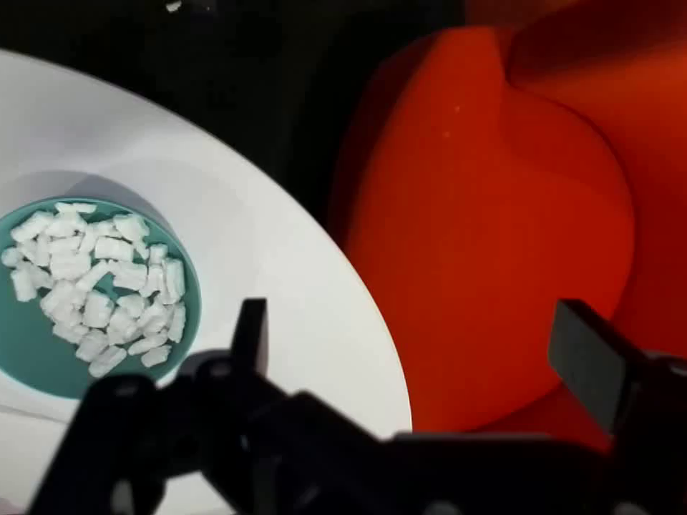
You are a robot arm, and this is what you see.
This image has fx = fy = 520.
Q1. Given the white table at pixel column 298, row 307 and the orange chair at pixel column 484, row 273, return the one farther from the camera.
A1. The orange chair

